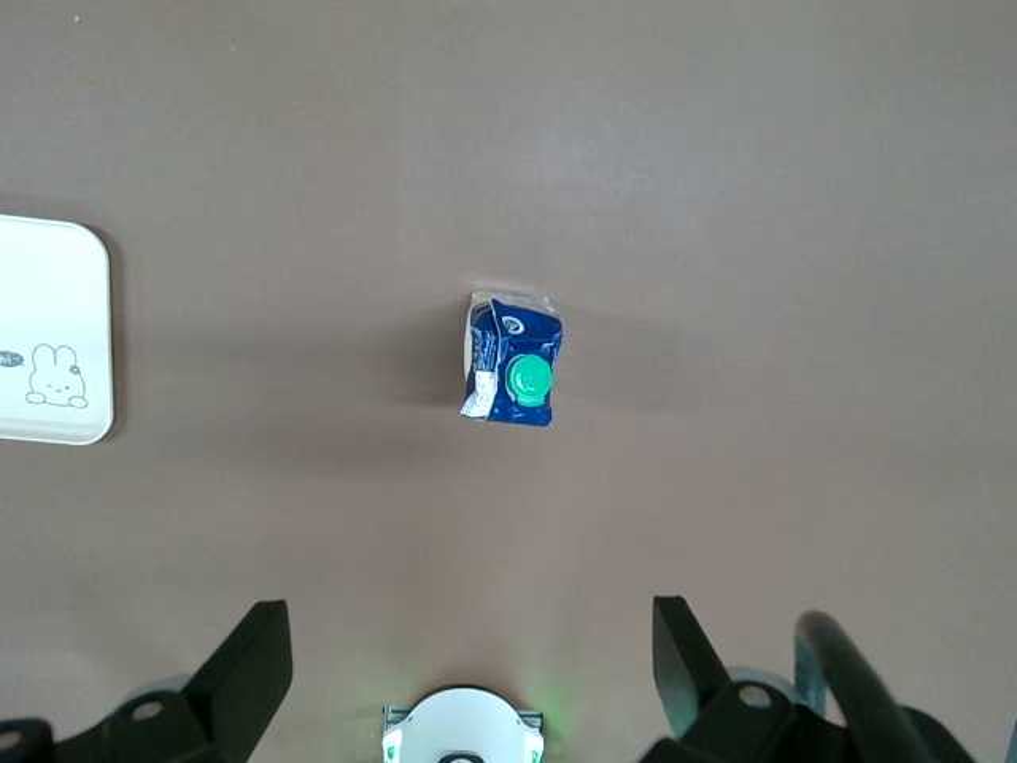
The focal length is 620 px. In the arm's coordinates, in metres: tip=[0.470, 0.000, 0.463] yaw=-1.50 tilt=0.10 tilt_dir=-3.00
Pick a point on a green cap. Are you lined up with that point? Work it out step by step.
Green cap: pixel (528, 377)
Spot straight below the gripper: (489, 386)
Error right in the image ≈ 0.026 m
Error up in the image ≈ 0.005 m
Image right, in the arm's axes = (cos(yaw), sin(yaw)) = (cos(-1.50), sin(-1.50)) = (0.071, -0.997)
Image up, in the arm's axes = (-sin(yaw), cos(yaw)) = (0.997, 0.071)
Move = error right × image right + error up × image up = 0.026 × (0.071, -0.997) + 0.005 × (0.997, 0.071) = (0.007, -0.026) m
New position = tip + move = (0.470, 0.000) + (0.007, -0.026) = (0.477, -0.026) m
Length of the move = √(0.007² + (-0.026)²) = 0.027 m
Lined up (within 0.02 m)? 0.027 ≥ 0.02, so no
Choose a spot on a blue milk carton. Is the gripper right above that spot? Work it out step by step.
Blue milk carton: pixel (514, 329)
Spot straight below the gripper: (489, 386)
Error right in the image ≈ 0.018 m
Error up in the image ≈ 0.036 m
Image right, in the arm's axes = (cos(yaw), sin(yaw)) = (cos(-1.50), sin(-1.50)) = (0.071, -0.997)
Image up, in the arm's axes = (-sin(yaw), cos(yaw)) = (0.997, 0.071)
Move = error right × image right + error up × image up = 0.018 × (0.071, -0.997) + 0.036 × (0.997, 0.071) = (0.037, -0.015) m
New position = tip + move = (0.470, 0.000) + (0.037, -0.015) = (0.507, -0.015) m
Length of the move = √(0.037² + (-0.015)²) = 0.040 m
Lined up (within 0.02 m)? 0.040 ≥ 0.02, so no
